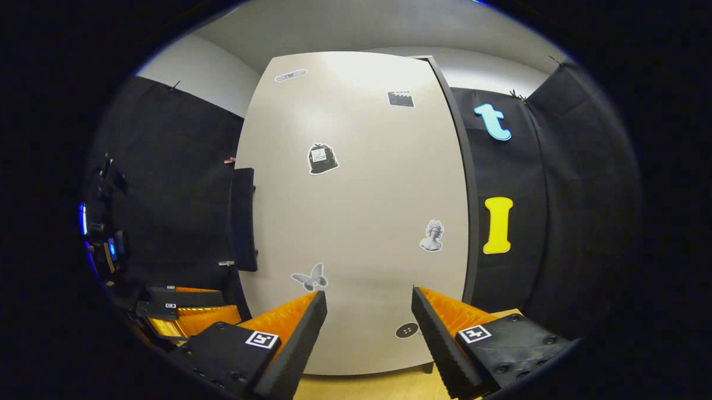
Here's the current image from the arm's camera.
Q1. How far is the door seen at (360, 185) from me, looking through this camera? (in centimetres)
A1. 28 centimetres

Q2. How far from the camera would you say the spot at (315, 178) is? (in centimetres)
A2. 28 centimetres

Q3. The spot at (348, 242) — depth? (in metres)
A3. 0.27 metres

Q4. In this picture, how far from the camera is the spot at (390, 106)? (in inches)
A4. 11 inches

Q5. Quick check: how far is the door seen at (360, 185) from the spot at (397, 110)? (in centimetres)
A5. 16 centimetres

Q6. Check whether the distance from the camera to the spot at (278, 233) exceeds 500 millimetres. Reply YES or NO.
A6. NO

